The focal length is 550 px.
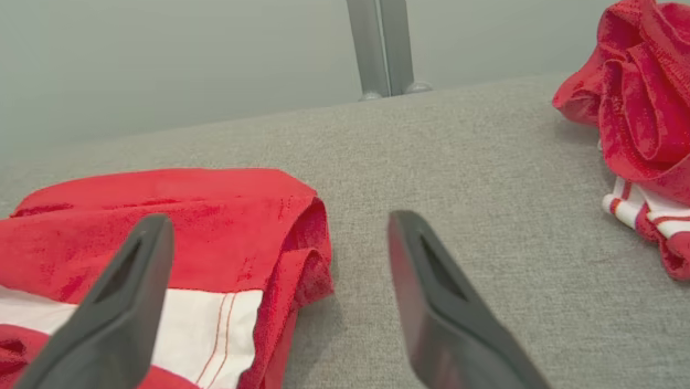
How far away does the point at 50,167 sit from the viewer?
0.47 meters

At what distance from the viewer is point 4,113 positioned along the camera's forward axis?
84.9 centimetres

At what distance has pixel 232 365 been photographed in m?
0.21

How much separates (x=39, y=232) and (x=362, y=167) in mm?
203

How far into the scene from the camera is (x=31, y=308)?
0.27 meters

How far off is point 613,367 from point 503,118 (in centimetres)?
20.7

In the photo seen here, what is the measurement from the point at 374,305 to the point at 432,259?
173mm

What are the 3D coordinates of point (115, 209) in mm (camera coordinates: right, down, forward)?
(-124, 8, 285)

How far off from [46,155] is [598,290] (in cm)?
48.4

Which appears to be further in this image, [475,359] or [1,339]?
[1,339]

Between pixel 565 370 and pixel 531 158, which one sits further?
pixel 531 158

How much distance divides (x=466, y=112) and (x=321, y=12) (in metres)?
0.38

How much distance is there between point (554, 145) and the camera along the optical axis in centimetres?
35.5

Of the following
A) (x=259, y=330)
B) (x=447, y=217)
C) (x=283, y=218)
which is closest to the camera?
(x=259, y=330)

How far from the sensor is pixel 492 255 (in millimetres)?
282

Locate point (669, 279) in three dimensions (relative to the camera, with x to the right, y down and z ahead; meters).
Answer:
(0.139, 0.036, 0.257)

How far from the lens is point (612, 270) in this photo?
265 mm

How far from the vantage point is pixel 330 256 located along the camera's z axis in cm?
27.5

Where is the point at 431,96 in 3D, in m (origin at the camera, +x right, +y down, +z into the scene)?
(0.070, -0.081, 0.465)

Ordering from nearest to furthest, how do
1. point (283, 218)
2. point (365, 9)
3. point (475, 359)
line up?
point (475, 359)
point (283, 218)
point (365, 9)

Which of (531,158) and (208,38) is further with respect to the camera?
(208,38)

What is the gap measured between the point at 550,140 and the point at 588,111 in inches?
1.18

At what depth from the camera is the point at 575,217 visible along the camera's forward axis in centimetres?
29.7
